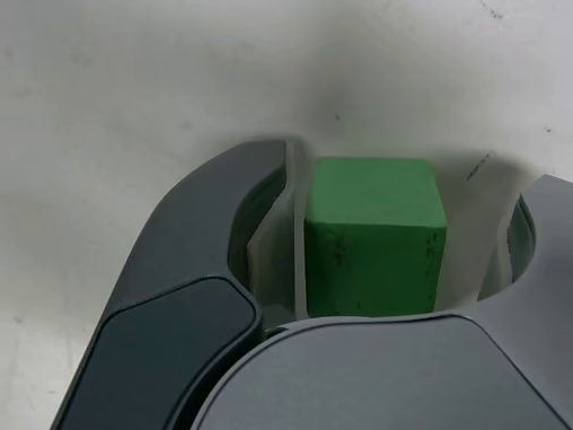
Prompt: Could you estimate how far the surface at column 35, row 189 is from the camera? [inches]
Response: Roughly 7 in.

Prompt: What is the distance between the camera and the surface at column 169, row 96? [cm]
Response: I'd say 14 cm.

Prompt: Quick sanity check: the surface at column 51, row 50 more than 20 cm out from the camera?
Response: No

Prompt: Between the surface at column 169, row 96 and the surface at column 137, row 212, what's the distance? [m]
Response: Estimated: 0.05 m.

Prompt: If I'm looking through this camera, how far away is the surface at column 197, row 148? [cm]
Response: 15 cm from the camera.

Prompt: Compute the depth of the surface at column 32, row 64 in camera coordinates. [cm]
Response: Looks like 14 cm.

